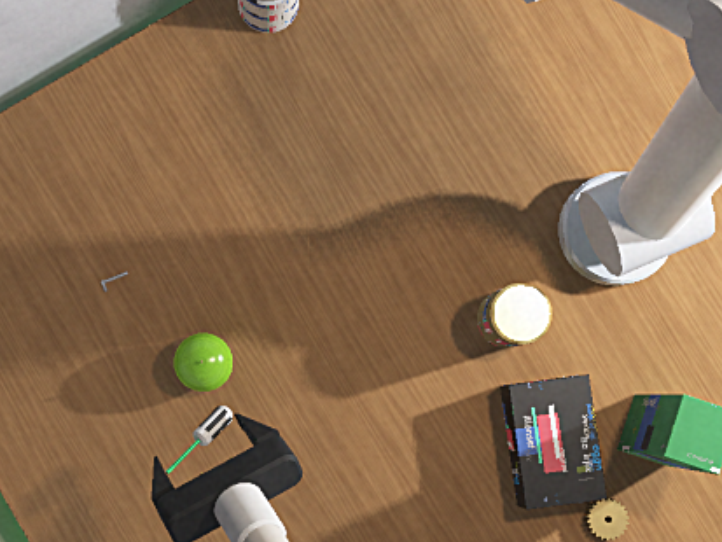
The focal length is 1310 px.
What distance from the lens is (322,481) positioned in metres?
1.66

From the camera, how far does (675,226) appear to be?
148.0 centimetres

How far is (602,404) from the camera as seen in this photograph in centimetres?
169.7

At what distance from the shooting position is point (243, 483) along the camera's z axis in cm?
127.5

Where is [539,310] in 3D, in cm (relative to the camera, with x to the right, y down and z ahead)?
(21.3, 4.8, 159.1)

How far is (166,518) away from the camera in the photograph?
4.156 ft

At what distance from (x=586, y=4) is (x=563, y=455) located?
0.59 m

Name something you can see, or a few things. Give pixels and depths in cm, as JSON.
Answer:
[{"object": "can", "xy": [514, 315], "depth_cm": 158.9}, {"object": "gear", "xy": [610, 523], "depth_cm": 166.1}, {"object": "box", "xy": [553, 441], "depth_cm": 162.5}]

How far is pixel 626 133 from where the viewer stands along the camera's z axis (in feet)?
5.69

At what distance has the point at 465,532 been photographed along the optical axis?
1.67 m

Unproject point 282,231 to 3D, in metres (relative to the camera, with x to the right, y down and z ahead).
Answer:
(-0.102, -0.050, 1.690)

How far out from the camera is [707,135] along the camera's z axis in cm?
121.3
